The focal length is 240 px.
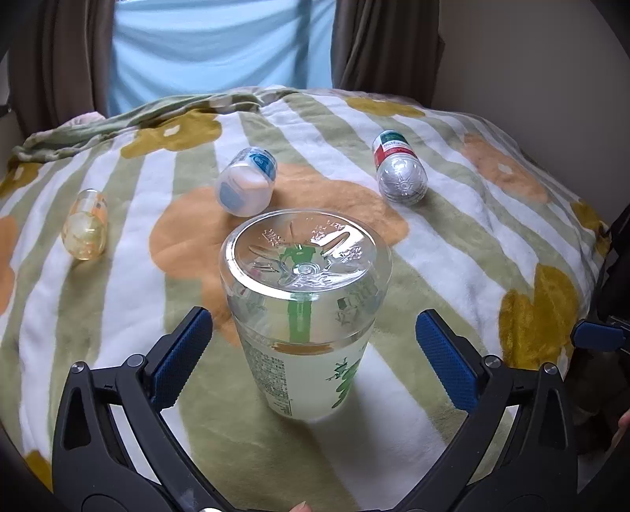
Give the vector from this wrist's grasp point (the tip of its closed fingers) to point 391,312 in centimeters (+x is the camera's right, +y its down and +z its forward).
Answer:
(5.9, 1.7, 4.4)

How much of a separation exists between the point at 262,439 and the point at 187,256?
0.548 ft

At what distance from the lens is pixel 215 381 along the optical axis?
0.416 ft

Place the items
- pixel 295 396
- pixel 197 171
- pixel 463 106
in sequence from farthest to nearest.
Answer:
pixel 463 106 > pixel 197 171 > pixel 295 396

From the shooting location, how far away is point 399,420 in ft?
0.370

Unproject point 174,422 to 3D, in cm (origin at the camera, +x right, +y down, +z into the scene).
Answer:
(-8.4, 10.6, 9.8)

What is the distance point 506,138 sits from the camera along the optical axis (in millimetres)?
551

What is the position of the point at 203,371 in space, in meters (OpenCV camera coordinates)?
(-0.072, 0.082, 0.131)

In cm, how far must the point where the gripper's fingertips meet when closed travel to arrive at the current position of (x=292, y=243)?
5.0

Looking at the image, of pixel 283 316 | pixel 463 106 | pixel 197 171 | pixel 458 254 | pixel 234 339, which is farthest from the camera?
pixel 463 106

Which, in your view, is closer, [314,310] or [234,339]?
[314,310]

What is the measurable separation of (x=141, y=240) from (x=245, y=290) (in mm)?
219

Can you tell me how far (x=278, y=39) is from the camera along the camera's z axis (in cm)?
81.5

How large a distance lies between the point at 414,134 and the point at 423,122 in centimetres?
8.4

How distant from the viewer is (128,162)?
1.121 feet

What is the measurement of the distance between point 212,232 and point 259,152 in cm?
10.7

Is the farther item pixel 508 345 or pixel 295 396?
pixel 508 345

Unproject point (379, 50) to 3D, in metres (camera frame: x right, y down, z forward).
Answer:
(0.303, -0.911, 0.840)

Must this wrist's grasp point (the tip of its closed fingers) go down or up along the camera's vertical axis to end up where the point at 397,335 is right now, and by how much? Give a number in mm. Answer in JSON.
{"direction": "down", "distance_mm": 31}

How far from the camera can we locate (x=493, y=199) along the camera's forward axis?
33.0 centimetres

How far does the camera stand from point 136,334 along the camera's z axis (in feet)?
0.445

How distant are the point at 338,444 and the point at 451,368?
0.084 meters

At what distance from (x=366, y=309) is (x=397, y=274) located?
134 mm

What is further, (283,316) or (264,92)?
(264,92)

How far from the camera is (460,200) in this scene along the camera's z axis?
30.3cm

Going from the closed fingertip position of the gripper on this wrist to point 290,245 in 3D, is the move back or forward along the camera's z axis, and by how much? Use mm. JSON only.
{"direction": "back", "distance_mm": 34}

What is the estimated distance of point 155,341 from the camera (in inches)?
5.35
